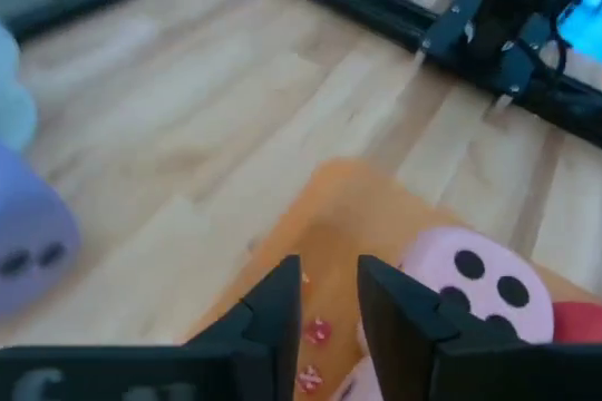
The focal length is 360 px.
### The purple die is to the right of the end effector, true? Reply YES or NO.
NO

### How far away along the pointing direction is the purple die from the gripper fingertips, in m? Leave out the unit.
0.069

